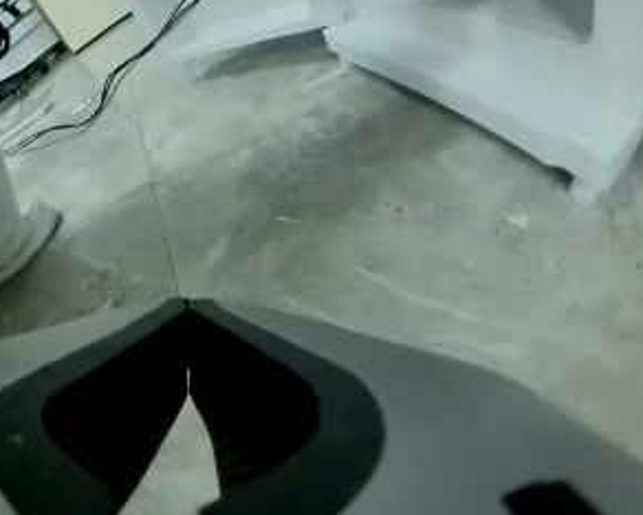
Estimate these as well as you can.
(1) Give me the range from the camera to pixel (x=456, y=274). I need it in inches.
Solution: 8.8in
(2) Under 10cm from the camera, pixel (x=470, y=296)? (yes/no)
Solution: no
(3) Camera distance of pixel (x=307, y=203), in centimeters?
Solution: 28.4cm
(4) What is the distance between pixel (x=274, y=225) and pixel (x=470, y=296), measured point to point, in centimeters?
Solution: 15.1cm
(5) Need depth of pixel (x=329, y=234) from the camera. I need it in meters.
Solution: 0.264m
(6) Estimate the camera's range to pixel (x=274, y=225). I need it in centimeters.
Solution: 28.1cm
